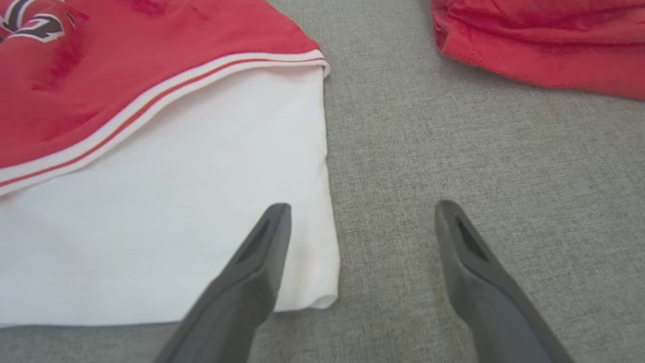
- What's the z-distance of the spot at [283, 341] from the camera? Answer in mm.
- Roughly 110 millimeters
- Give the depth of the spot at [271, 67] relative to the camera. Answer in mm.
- Roughly 180 millimeters
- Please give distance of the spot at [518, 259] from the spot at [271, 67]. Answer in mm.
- Roughly 137 millimeters
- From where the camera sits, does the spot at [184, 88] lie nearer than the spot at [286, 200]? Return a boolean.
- False
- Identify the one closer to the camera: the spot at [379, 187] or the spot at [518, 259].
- The spot at [518, 259]
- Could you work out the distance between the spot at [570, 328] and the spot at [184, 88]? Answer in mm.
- Roughly 175 millimeters
